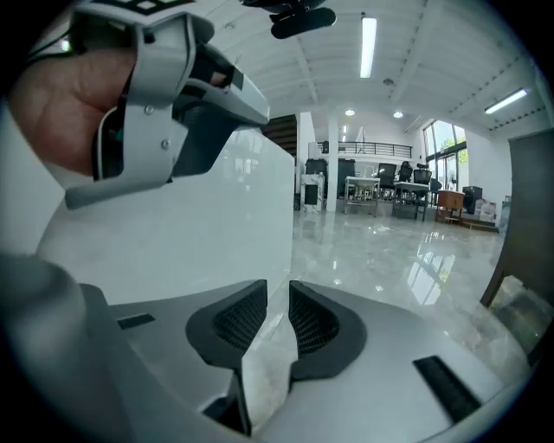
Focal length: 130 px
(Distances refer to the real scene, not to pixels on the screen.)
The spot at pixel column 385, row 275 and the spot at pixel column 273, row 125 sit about 4.8m from each other.
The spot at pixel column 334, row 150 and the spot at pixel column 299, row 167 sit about 1.1m from each other.
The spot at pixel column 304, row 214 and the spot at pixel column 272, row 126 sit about 3.4m from each other.
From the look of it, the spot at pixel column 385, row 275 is 0.6m from the camera.
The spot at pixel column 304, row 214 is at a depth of 2.6m.
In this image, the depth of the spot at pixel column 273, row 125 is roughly 3.9m.
